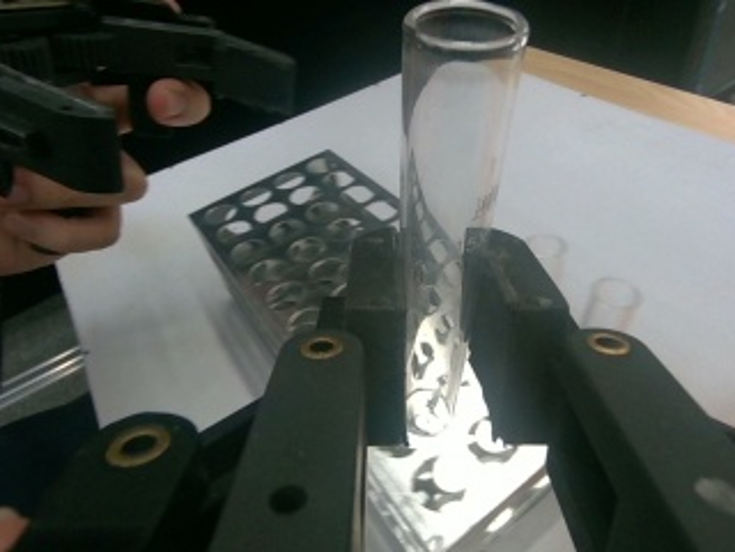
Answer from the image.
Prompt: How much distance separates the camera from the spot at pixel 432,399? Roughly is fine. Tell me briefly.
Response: Estimated at 10 centimetres.

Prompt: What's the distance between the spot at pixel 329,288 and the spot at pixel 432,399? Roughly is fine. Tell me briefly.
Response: About 14 centimetres, straight-line.

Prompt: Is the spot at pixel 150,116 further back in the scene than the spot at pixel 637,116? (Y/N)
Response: N.

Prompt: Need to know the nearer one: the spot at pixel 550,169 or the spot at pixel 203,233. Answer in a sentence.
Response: The spot at pixel 203,233 is in front.

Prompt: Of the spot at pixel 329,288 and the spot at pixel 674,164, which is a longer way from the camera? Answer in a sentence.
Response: The farther one is the spot at pixel 674,164.

